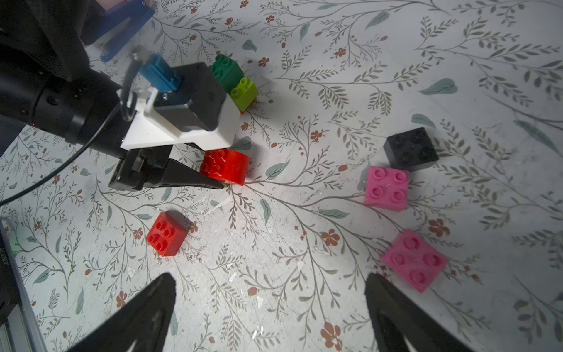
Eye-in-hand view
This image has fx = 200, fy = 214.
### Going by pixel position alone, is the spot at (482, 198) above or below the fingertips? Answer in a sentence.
In the image, the spot at (482, 198) is above the fingertips.

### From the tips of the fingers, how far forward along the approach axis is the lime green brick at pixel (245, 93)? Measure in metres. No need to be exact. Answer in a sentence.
Along where the gripper points, the separation between its tips and the lime green brick at pixel (245, 93) is 0.19 metres.

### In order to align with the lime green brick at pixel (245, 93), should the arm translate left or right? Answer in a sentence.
In the photo, the lime green brick at pixel (245, 93) is found to the left of the gripper.

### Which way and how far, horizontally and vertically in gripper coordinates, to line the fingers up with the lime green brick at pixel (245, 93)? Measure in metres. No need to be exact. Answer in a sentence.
In gripper coordinates, pointing the fingers straight at the lime green brick at pixel (245, 93) calls for a shift of 0.03 metres left and 0.06 metres up.

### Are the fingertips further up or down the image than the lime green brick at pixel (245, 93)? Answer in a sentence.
The fingertips are further down in the image.

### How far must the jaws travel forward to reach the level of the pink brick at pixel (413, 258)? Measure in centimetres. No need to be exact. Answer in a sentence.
In the gripper's forward direction, the gap from the tips to the pink brick at pixel (413, 258) measures 5 centimetres.

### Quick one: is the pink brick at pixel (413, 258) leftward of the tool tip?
No

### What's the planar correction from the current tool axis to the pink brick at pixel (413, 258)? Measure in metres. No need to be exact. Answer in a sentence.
The sideways and vertical offset from the gripper's axis to the pink brick at pixel (413, 258) is 0.11 metres right and 0.04 metres down.

